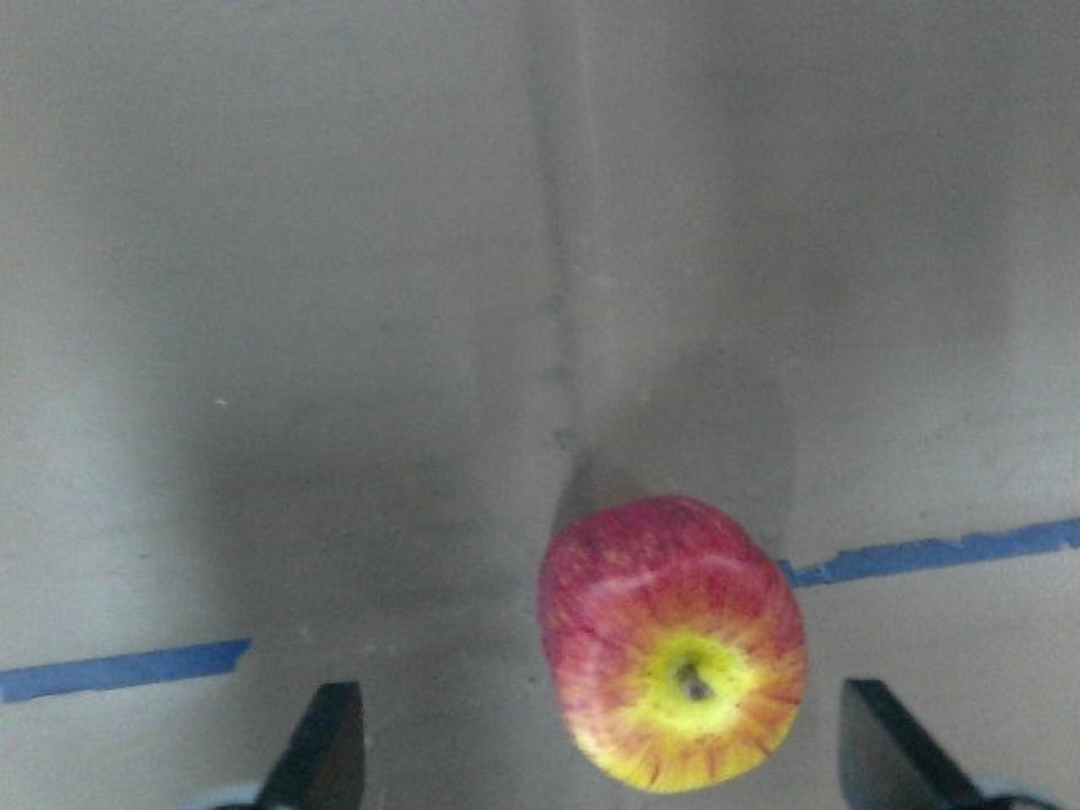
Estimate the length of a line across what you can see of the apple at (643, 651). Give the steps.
True size ≈ 6.1 cm
Opposite edges: (553, 678), (797, 607)
Apparent size = √((797 − 553)² + (678 − 607)²) = 254 px
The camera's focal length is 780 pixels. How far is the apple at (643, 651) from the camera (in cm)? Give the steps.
Distance = focal length × true size / apparent size = 780 × 6.1 / 254 = 18.7 cm
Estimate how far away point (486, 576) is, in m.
0.237
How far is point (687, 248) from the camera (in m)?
0.227
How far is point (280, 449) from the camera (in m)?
0.225
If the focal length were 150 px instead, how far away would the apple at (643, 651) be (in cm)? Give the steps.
Distance = focal length × true size / apparent size = 150 × 6.1 / 254 = 3.6 cm
